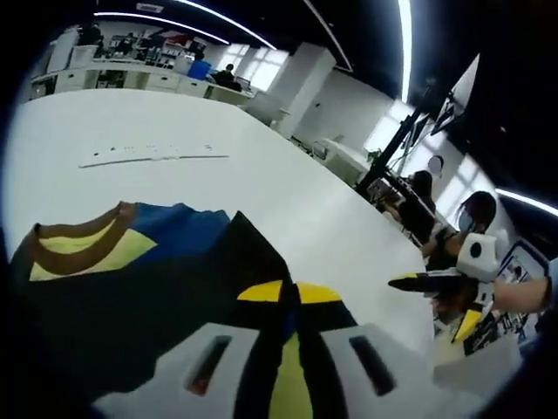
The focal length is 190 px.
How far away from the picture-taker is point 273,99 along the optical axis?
2.472 metres

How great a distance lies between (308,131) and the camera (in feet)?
15.448

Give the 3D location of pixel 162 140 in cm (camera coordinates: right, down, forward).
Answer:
(-23.5, -12.1, 27.2)

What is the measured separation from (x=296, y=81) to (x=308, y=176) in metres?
3.944

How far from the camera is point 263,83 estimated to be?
4.487 metres

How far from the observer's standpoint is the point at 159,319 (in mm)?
87

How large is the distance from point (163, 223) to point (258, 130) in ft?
1.951

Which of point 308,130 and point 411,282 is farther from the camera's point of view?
point 308,130

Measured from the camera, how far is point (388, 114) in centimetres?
363.2

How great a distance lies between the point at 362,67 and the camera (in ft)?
10.622

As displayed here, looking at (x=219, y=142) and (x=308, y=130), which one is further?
(x=308, y=130)

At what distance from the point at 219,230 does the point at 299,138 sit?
16.536 feet

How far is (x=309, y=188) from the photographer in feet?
1.415

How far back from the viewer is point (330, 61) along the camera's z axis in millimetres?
3295

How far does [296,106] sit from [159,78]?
3078mm

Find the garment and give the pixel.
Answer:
(131, 288)

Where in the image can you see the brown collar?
(74,249)

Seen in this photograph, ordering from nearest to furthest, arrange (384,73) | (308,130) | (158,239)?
(158,239) < (384,73) < (308,130)

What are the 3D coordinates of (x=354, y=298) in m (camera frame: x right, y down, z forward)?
(0.089, 0.124, 0.210)
